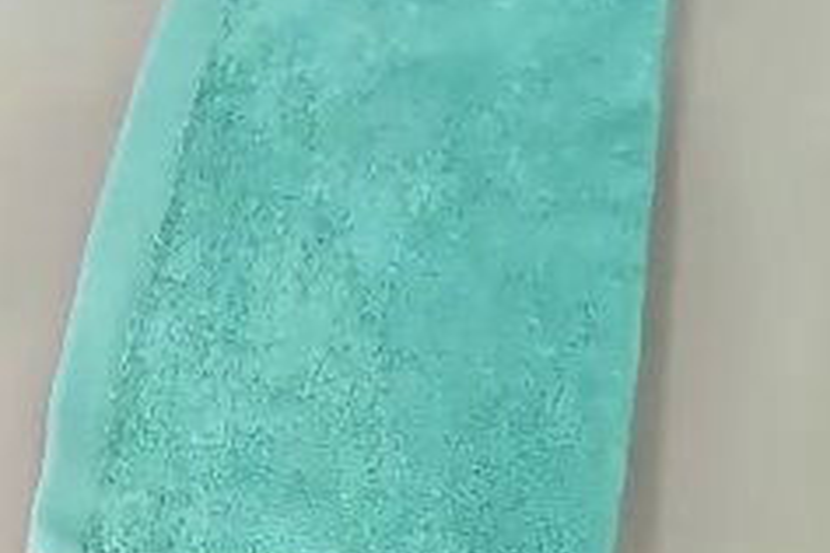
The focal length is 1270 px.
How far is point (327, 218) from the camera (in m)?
0.41
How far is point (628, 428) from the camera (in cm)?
37.3
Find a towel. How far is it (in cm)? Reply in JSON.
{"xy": [351, 358], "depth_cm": 38.5}
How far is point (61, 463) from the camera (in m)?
0.37
